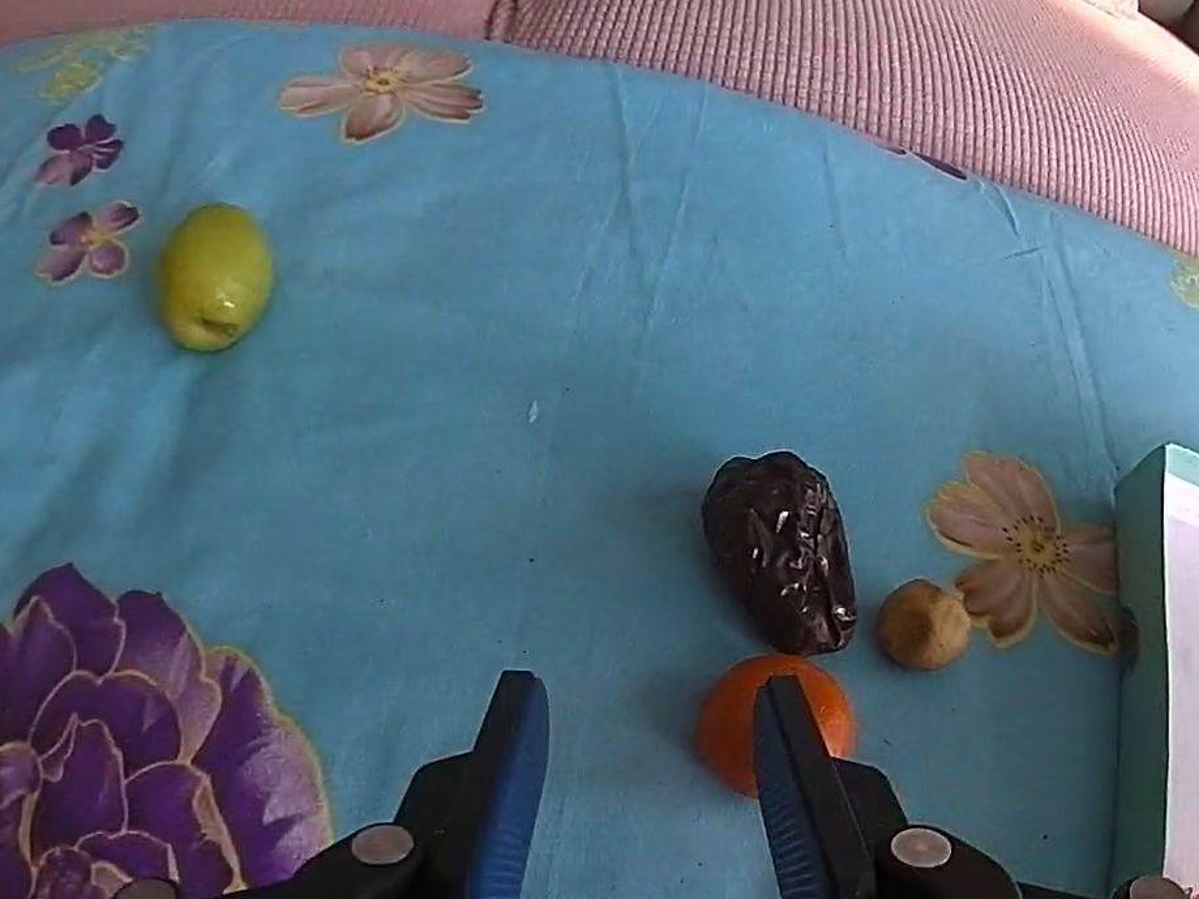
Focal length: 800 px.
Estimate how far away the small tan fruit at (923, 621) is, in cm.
22.0
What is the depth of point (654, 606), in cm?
20.9
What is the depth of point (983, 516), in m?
0.247
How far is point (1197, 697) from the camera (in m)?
0.218
